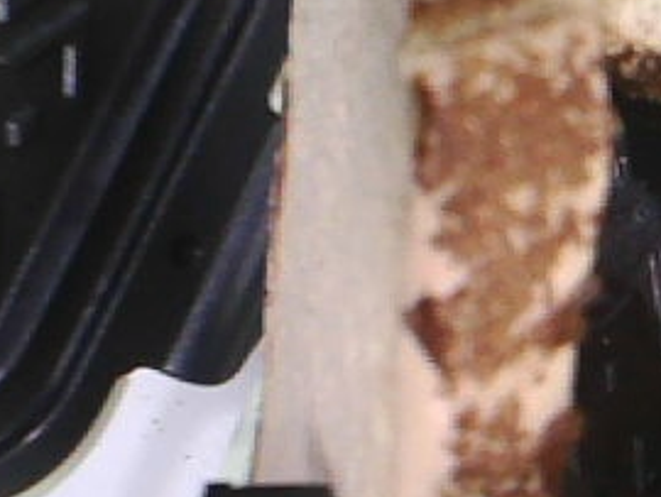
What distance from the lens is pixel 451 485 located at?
0.258ft

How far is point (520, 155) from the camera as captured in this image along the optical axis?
0.237 ft

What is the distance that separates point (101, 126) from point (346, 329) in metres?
0.126

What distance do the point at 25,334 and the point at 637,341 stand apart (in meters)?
0.103

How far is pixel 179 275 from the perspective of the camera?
224 mm

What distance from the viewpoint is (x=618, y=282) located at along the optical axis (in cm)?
20.1

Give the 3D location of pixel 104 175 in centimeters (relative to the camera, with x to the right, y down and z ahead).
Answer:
(-3.9, -1.3, 21.1)

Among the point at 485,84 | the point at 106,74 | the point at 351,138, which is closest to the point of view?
the point at 485,84

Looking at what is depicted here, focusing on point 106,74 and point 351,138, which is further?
point 106,74

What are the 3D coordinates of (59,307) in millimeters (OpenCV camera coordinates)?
(-46, 10, 211)

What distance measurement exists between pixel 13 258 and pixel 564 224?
147 mm

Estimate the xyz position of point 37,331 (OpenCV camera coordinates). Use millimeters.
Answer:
(-50, 14, 209)

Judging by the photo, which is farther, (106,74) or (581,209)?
(106,74)

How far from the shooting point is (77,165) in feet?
0.684

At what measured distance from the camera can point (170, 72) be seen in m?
0.215

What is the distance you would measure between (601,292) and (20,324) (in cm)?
9.8

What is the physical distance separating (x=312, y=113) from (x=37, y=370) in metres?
0.116

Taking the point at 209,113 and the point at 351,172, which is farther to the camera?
the point at 209,113

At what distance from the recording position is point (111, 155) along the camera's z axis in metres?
0.211

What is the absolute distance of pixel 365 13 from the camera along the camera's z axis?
8.5 cm

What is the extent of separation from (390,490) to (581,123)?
0.027m

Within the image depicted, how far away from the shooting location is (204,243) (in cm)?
22.6

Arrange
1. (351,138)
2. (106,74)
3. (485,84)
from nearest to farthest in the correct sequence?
(485,84) < (351,138) < (106,74)
